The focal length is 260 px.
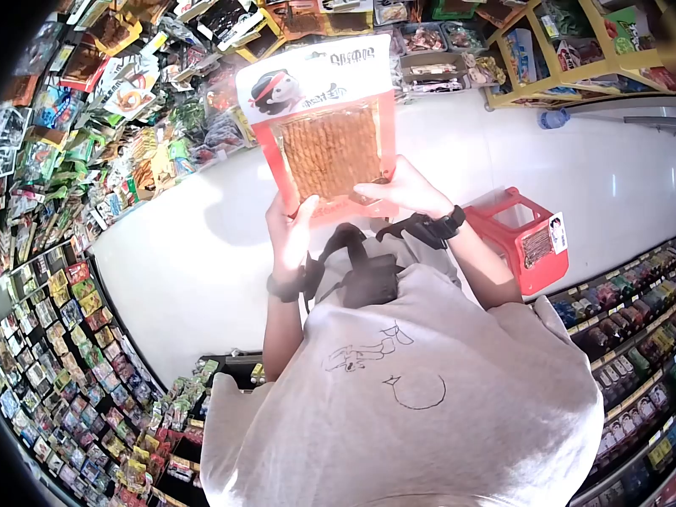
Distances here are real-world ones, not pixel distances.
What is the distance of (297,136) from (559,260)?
113.7 cm

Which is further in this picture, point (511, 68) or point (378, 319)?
point (511, 68)

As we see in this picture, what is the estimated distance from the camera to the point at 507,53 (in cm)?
66.4

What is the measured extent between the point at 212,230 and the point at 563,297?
2.372 m

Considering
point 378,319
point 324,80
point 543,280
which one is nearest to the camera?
point 324,80

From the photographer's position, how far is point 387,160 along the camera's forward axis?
342mm

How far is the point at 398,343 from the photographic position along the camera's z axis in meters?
0.278

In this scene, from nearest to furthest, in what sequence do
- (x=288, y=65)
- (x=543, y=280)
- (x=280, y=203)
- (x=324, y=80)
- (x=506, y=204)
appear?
(x=288, y=65), (x=324, y=80), (x=280, y=203), (x=543, y=280), (x=506, y=204)

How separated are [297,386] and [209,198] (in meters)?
1.511

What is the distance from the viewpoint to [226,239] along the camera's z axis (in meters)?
1.526

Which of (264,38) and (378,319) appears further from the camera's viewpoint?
(264,38)

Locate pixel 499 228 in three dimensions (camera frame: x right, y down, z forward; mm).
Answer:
(686, -111, 954)

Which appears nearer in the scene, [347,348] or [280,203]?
[347,348]

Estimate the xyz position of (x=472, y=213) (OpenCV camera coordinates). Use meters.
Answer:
(0.684, -0.209, 1.195)

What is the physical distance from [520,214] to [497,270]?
1141mm

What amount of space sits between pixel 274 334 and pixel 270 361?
5.4 centimetres

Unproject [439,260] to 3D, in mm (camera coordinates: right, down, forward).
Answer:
(188, 12, 456)

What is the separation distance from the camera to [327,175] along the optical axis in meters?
0.357

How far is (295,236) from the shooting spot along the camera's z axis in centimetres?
36.4

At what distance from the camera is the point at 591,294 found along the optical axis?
40.73 inches

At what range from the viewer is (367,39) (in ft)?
0.662

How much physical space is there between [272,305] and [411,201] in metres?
0.265

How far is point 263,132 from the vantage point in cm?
28.7
